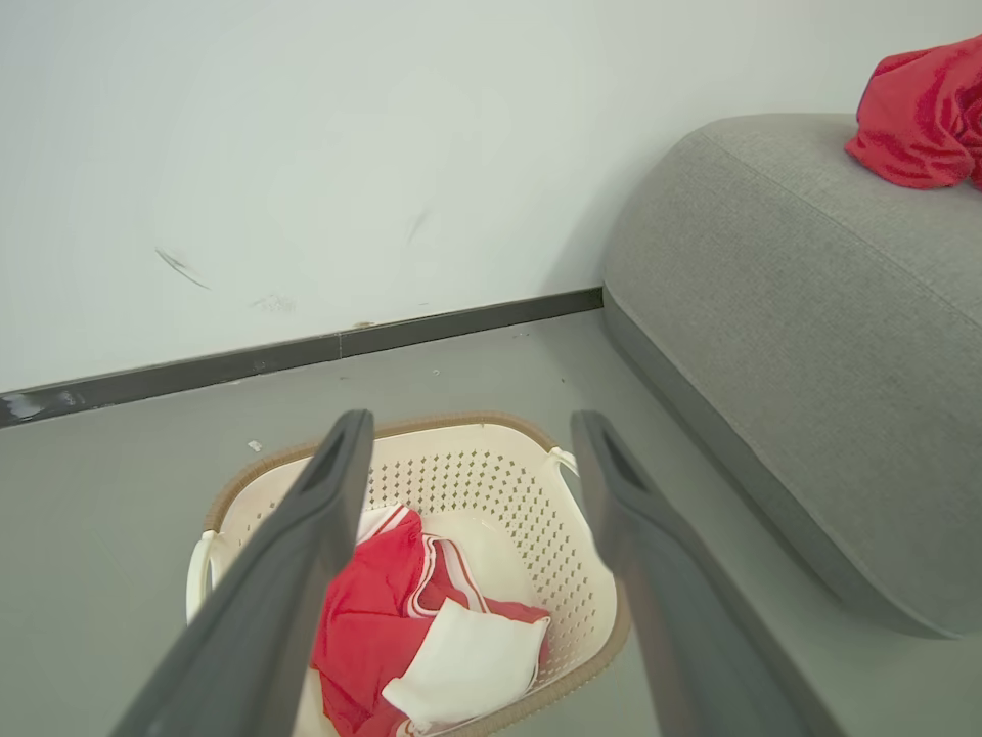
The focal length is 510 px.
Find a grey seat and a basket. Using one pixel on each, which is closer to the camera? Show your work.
Grey seat: pixel (879, 329), depth ≈ 41.2 cm
Basket: pixel (465, 467), depth ≈ 50.2 cm
Compare the depths: 41.2 < 50.2
Closer: grey seat
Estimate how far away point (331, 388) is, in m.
0.663
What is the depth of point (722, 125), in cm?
56.4
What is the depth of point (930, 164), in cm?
42.9
